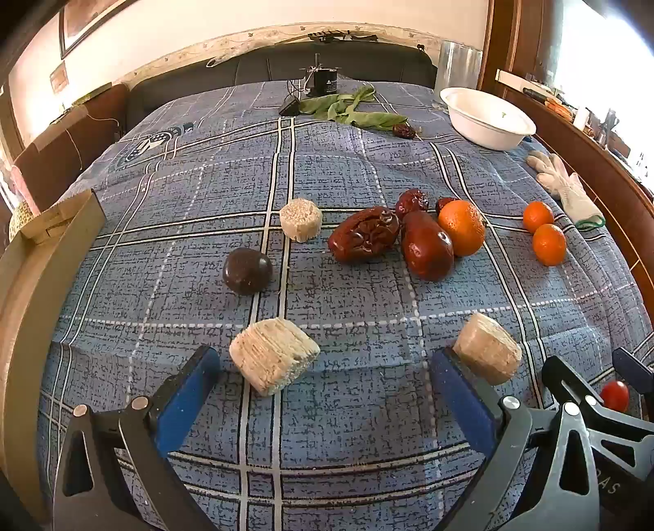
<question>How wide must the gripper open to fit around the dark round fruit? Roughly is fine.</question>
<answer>3cm</answer>
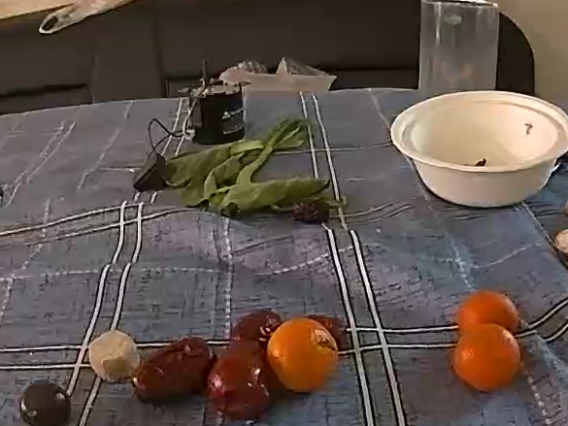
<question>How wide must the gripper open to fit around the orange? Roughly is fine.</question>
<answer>4cm</answer>
